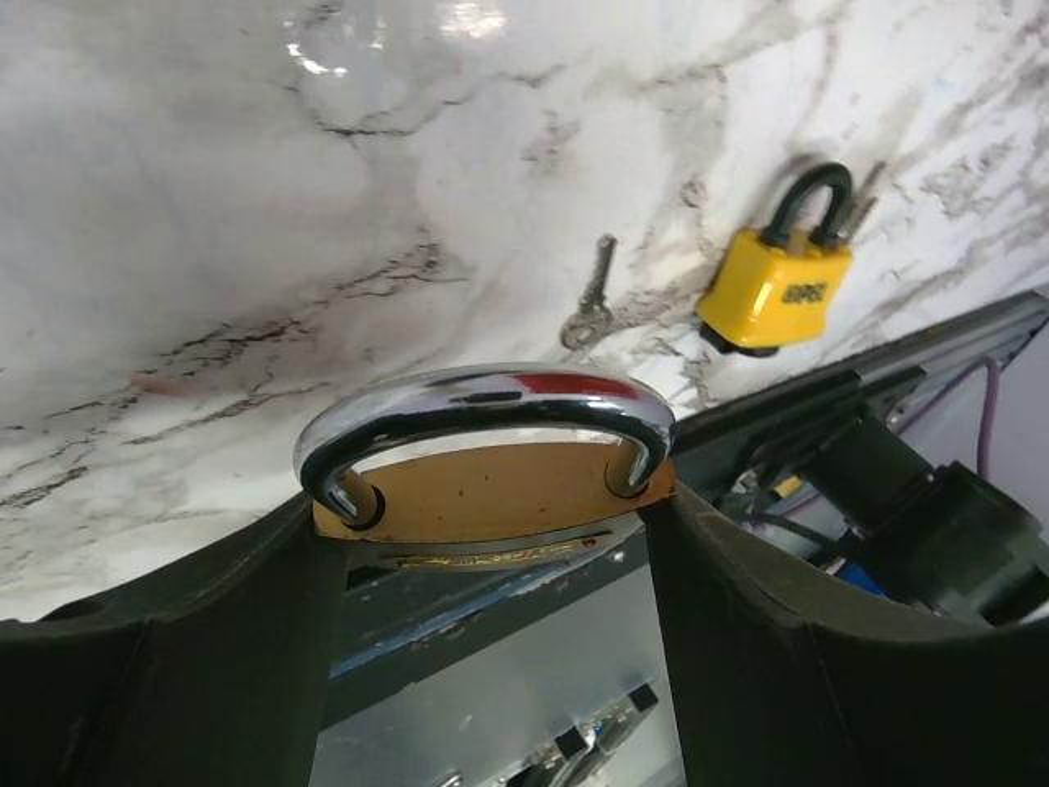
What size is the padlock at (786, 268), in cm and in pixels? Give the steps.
True span ≈ 6.8 cm
Edges: (741, 353), (841, 166)
Apparent span = √((841 - 741)² + (353 - 166)²) = 212 px
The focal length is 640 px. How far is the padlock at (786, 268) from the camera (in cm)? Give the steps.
Depth = focal length × true span / apparent span = 640 × 6.8 / 212 = 20.5 cm
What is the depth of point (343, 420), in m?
0.079
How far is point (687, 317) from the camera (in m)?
0.246
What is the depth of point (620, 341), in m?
0.232
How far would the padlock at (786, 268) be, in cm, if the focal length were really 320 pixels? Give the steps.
Depth = focal length × true span / apparent span = 320 × 6.8 / 212 = 10.3 cm
